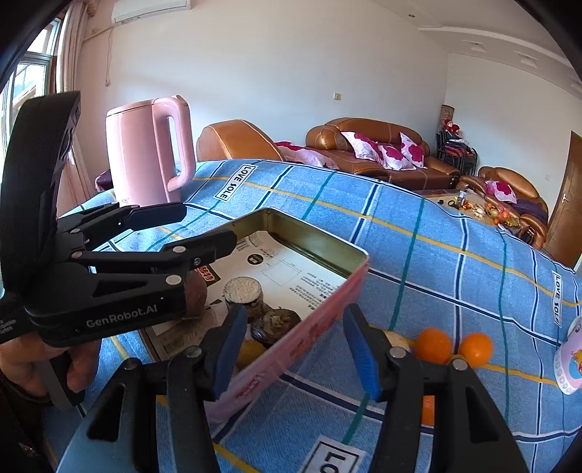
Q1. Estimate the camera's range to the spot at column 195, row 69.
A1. ~143.3 centimeters.

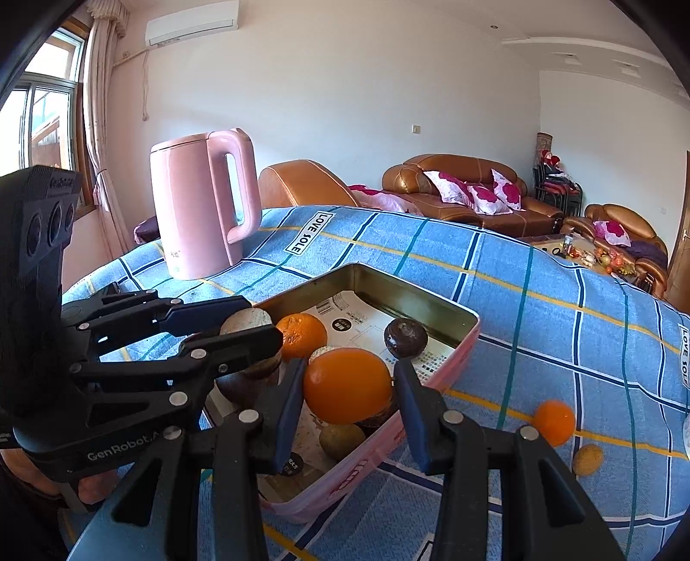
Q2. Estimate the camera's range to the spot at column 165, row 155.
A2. ~26.2 centimeters.

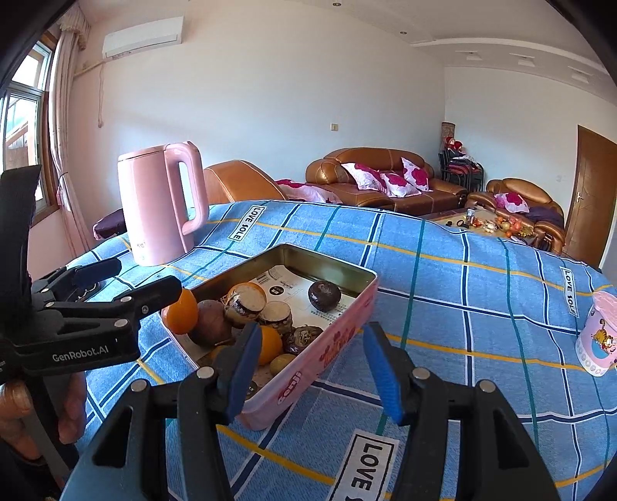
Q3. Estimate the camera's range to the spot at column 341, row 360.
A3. ~21.2 centimeters.

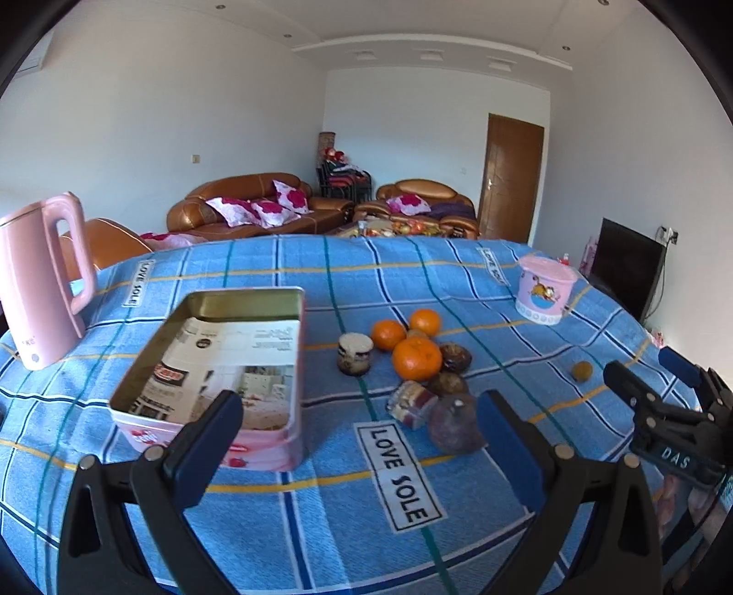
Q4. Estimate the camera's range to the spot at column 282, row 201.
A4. ~277.3 centimeters.

